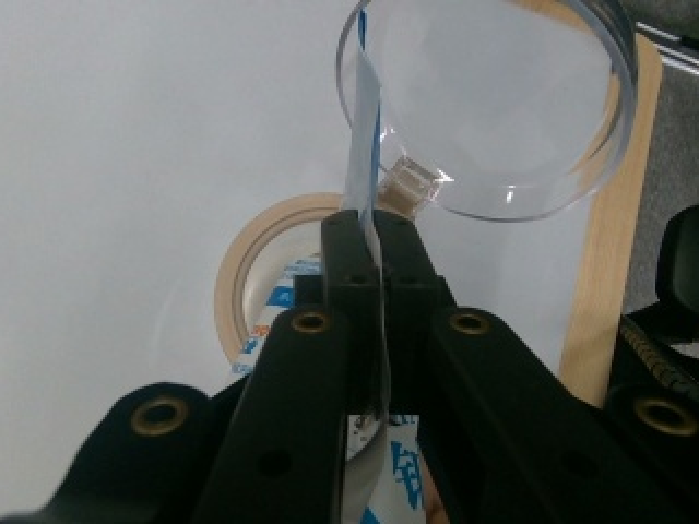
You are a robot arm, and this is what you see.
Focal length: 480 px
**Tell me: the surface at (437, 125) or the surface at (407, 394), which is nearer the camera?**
The surface at (407, 394).

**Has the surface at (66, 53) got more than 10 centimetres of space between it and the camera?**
Yes.

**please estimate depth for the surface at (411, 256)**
Approximately 9.9 centimetres.

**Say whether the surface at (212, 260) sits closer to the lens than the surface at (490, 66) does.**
Yes.

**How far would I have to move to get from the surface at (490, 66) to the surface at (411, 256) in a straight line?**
Approximately 25.9 centimetres.

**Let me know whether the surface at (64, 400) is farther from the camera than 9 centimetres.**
Yes.

